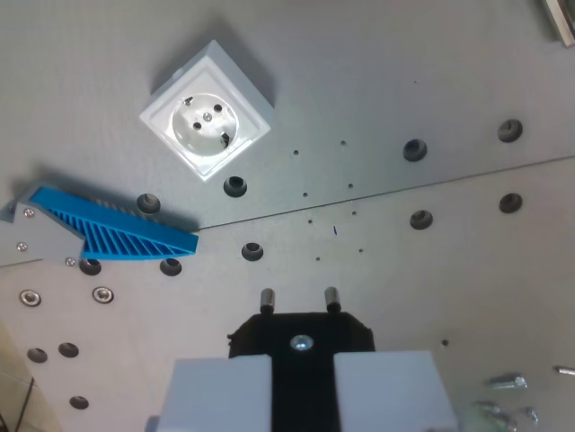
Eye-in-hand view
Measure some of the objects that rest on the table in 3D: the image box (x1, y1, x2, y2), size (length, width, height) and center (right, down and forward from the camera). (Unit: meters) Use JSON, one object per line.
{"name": "white power socket", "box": [140, 40, 273, 181], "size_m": [0.061, 0.060, 0.051], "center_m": [-0.051, -0.072, 0.369]}

